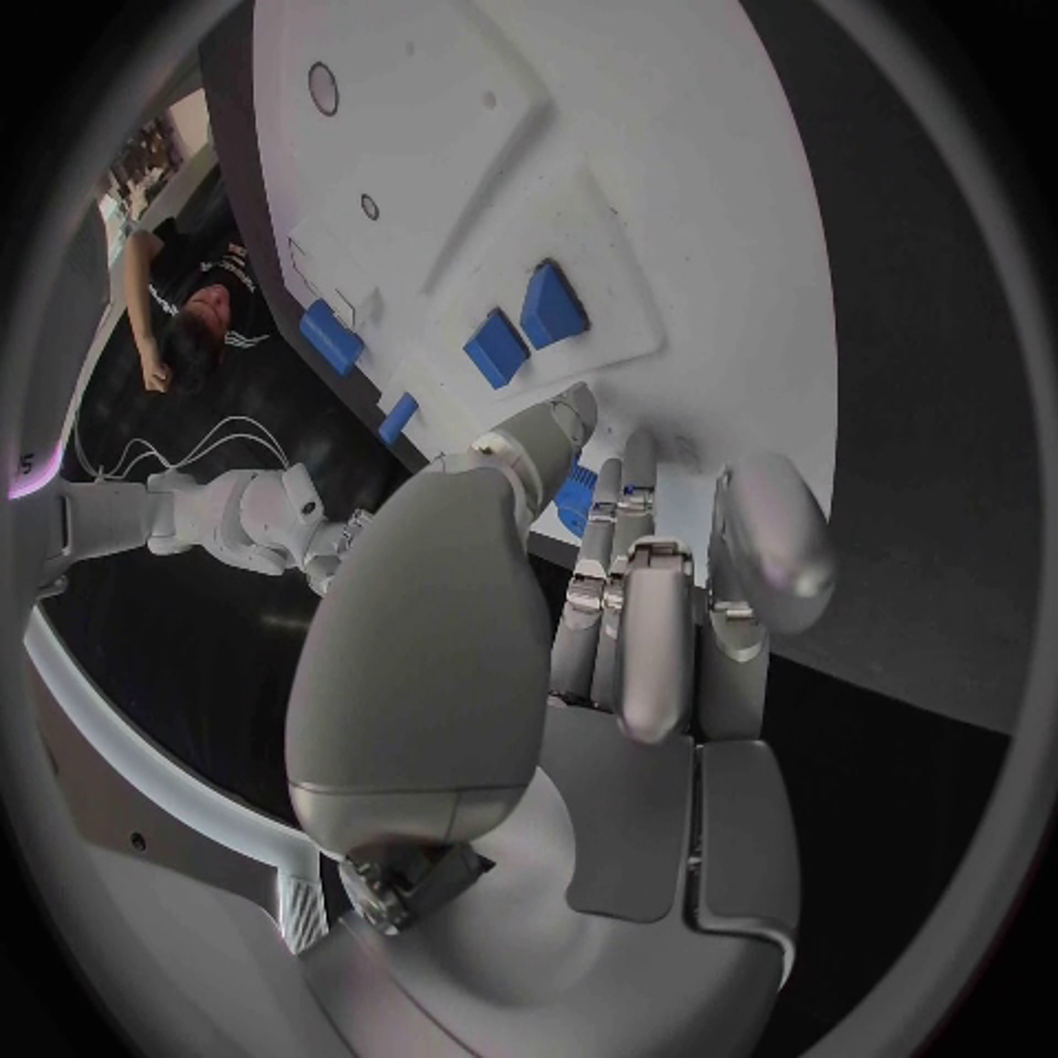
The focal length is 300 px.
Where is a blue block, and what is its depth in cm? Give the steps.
Location: (497, 351)
Edge pixels: (480, 326), (514, 372)
Apparent size = sqrt((514 - 480)^2 + (372 - 326)^2) = 57 px
Physical size: about 2.2 cm
Depth = focal length * physical size / apparent size = 300 * 2.2 / 57 = 11.6 cm
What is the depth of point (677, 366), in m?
0.095
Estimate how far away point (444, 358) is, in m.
0.187
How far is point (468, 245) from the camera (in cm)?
10.4
